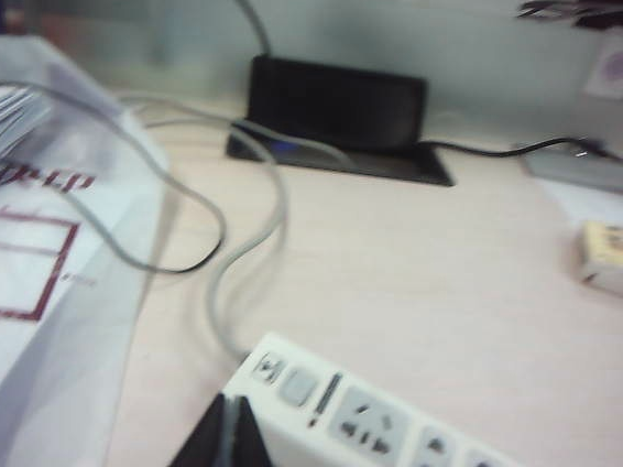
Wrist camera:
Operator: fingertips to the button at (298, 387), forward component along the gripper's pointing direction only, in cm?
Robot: 11.9
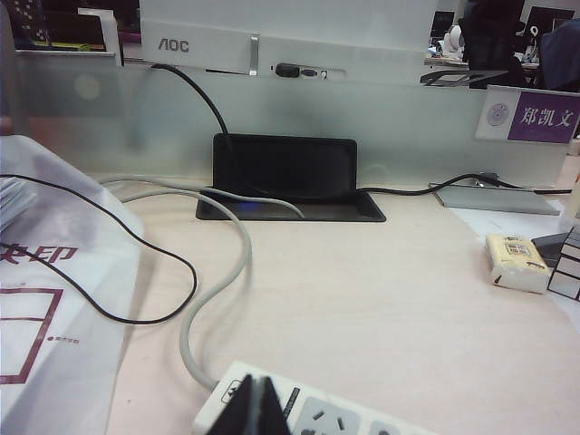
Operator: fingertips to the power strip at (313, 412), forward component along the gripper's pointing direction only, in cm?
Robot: 9.5
